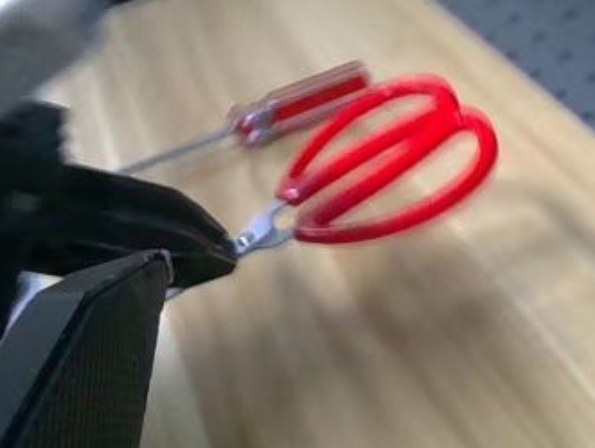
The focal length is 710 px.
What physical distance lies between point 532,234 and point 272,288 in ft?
0.40

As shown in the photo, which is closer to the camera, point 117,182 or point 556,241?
point 117,182

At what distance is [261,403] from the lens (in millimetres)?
278

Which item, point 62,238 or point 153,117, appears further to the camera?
point 153,117

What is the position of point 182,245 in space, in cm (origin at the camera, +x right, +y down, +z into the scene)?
(-3.9, 0.7, 24.6)

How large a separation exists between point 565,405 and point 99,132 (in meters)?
0.31

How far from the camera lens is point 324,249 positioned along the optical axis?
33.1 centimetres

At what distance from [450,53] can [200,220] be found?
24.3cm

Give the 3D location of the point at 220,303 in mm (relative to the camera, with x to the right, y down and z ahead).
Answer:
(-34, 35, 319)

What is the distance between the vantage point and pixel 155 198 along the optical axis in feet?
0.80

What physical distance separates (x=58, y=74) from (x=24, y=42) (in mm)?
12

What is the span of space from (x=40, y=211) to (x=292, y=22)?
12.81 inches

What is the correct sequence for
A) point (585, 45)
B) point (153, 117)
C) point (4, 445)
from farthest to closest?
1. point (153, 117)
2. point (585, 45)
3. point (4, 445)

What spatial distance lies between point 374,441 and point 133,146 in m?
0.24

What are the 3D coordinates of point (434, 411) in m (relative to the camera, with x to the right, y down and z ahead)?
(0.051, 0.070, 0.262)

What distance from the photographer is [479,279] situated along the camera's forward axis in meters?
0.30

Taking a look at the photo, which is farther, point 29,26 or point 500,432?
point 500,432

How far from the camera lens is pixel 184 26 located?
0.52 metres

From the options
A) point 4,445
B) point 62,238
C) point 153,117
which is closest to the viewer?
point 4,445

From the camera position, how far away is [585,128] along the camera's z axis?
362 millimetres

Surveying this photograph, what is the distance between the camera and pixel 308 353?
0.29 metres

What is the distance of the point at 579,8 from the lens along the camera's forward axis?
1.091ft

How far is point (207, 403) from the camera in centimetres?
28.3
